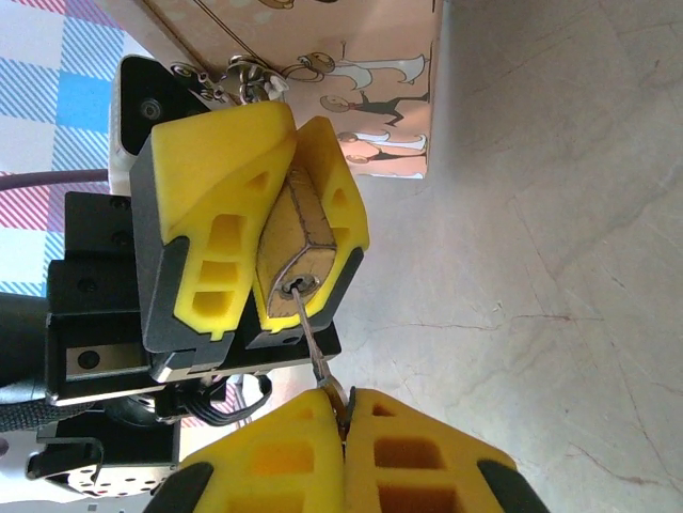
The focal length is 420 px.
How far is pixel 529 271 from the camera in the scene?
17.4cm

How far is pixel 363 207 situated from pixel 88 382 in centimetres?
10.0

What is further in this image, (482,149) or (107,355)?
(482,149)

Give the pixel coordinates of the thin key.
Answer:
(313, 337)

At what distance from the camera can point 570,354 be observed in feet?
0.502

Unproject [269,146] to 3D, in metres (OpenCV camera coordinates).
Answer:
(-0.015, -0.024, 0.091)

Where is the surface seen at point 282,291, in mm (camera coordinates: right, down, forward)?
(-13, 8, 102)

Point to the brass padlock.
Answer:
(297, 241)

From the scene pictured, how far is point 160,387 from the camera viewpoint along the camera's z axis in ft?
0.463

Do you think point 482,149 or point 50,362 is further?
point 482,149

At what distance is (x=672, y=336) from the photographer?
12.2 cm

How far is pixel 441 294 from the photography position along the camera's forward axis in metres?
0.230

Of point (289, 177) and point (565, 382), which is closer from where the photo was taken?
point (289, 177)

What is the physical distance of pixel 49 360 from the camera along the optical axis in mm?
124

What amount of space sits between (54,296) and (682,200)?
0.191m

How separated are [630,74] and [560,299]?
0.268 ft

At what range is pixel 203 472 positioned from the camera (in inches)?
2.41

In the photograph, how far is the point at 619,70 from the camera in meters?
0.145

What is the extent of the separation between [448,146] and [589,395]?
0.473 feet
